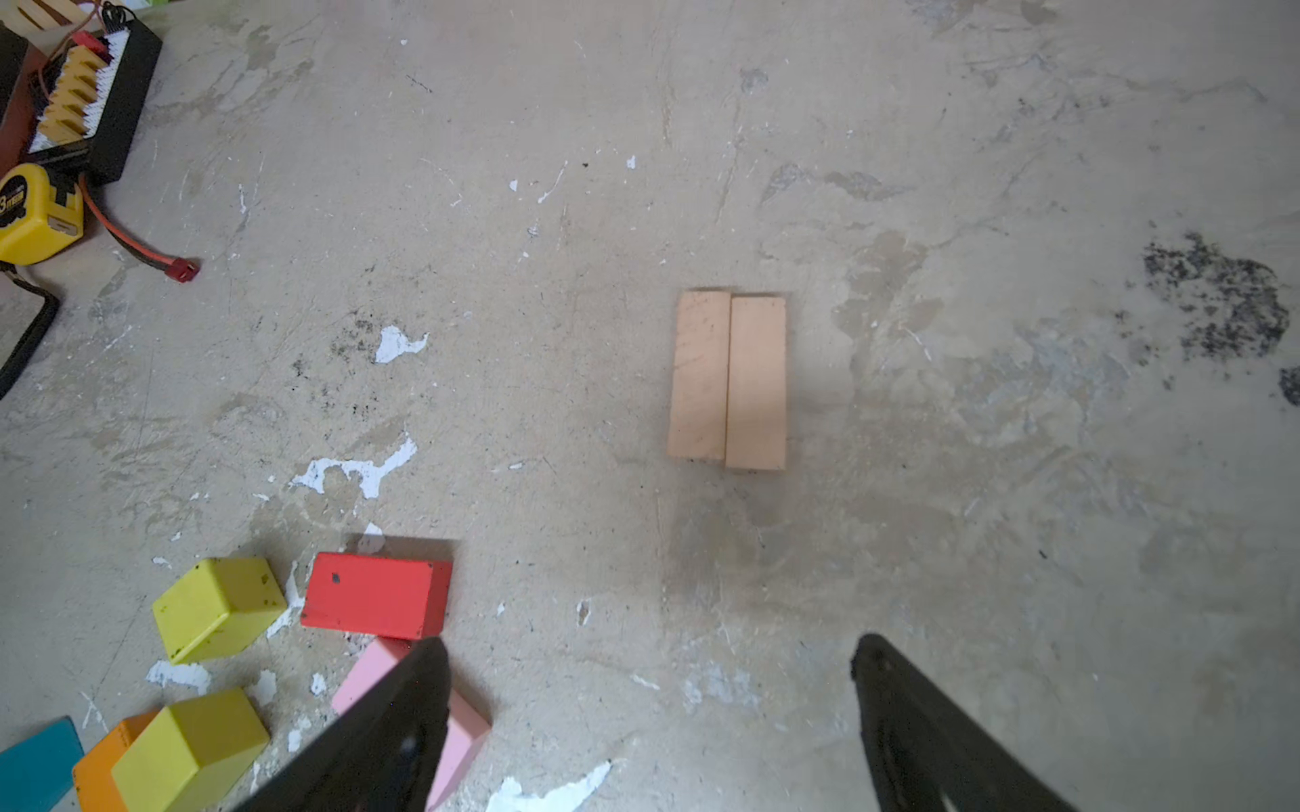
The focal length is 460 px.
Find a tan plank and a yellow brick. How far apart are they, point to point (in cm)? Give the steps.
Tan plank: at (755, 379), depth: about 20.2 cm
Yellow brick: at (219, 607), depth: about 19.4 cm
Gap across the image: about 24.7 cm
Depth gap = 20.2 - 19.4 = 0.8 cm
Total distance = sqrt(gap across the image^2 + depth gap^2) = sqrt(24.7^2 + 0.8^2) = 24.7 cm
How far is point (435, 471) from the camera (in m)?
0.228
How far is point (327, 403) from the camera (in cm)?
24.9
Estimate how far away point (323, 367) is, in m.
0.256
